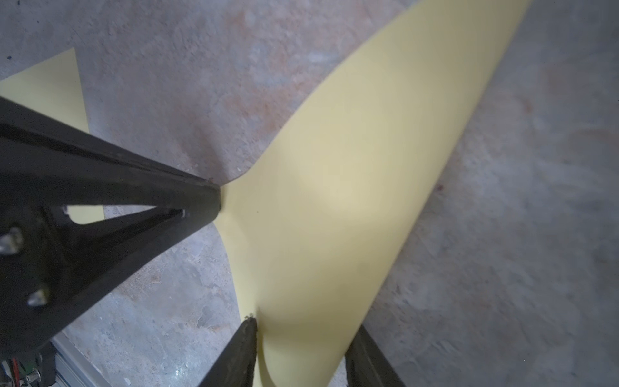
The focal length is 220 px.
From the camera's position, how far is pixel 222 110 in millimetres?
107

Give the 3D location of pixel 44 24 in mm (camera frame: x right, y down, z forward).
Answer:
(-178, -118, 152)

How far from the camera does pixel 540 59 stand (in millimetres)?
63

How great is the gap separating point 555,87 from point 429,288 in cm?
7.0

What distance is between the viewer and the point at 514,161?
0.069 meters

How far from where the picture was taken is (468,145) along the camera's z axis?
72mm

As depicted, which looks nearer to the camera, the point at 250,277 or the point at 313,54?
the point at 313,54

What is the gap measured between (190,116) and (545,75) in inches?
5.53

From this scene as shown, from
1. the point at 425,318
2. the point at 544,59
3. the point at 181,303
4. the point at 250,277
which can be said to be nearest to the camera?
the point at 544,59

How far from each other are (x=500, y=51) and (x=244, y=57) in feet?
0.308

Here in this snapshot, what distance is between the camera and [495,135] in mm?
70

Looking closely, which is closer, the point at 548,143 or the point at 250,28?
the point at 548,143

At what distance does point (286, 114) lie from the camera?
0.312 ft

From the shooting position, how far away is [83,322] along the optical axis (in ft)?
0.654

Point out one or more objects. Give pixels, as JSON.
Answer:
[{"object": "sheet", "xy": [335, 201]}]

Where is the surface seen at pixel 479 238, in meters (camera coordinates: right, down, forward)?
(0.063, 0.011, 0.075)

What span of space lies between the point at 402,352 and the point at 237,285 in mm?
83

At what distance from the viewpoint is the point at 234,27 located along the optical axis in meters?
0.098
